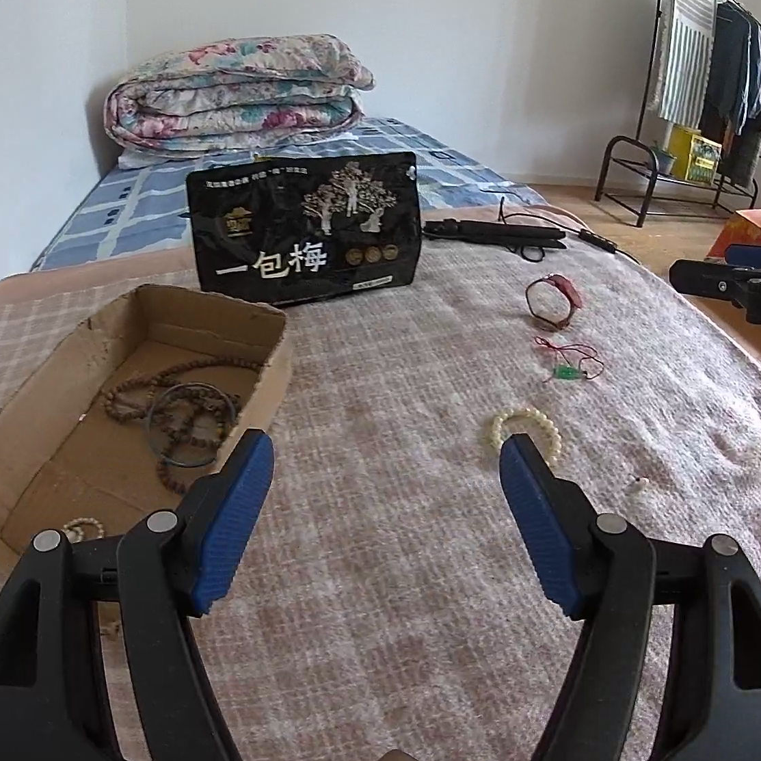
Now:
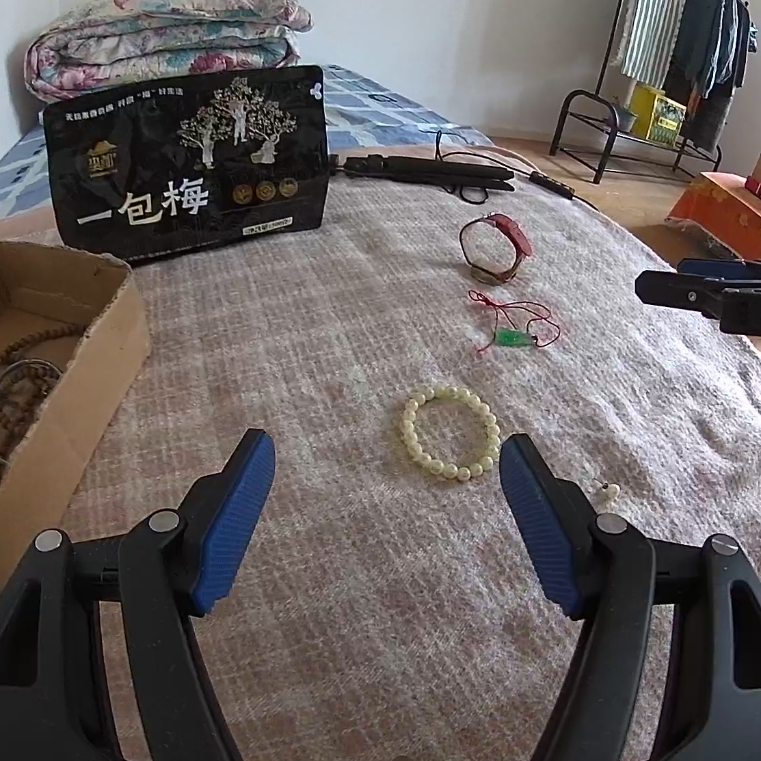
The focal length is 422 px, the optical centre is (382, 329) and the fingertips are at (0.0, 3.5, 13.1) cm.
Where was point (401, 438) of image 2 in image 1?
[491, 443]
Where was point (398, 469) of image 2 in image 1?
[490, 464]
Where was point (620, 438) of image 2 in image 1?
[649, 446]
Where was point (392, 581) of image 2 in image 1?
[490, 539]
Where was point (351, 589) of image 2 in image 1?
[462, 544]
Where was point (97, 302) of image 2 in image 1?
[251, 340]
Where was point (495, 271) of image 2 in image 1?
[553, 320]
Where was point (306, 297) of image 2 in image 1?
[412, 341]
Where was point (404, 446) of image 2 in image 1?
[494, 448]
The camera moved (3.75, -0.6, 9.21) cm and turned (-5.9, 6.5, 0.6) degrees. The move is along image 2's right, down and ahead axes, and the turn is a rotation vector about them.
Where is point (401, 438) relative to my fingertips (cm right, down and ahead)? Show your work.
Same point in image 1: (491, 443)
Lens distortion: too large to triangulate
Depth by eye ≈ 22.7 cm
Right of the camera = (x − centre x) × depth ÷ focal length = (401 − 382) × 22.7 ÷ 422 = 1.0 cm
Down from the camera = (y − centre y) × depth ÷ focal length = (438 − 329) × 22.7 ÷ 422 = 5.9 cm
Offset = (right, down, depth) − fingertips = (1.0, 5.9, 22.7) − (0.0, 3.5, 13.1) = (1.0, 2.4, 9.6) cm
Between the fingers? no
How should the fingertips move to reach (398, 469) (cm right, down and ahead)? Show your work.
Same point in image 1: (490, 464)
Lens distortion: too large to triangulate
Depth by eye ≈ 21.3 cm
Right of the camera ≈ 0.8 cm
Down from the camera ≈ 7.4 cm
Offset = (right, down, depth) − fingertips = (0.8, 7.4, 21.3) − (0.0, 3.5, 13.1) = (0.8, 3.9, 8.2) cm
Between the fingers? no
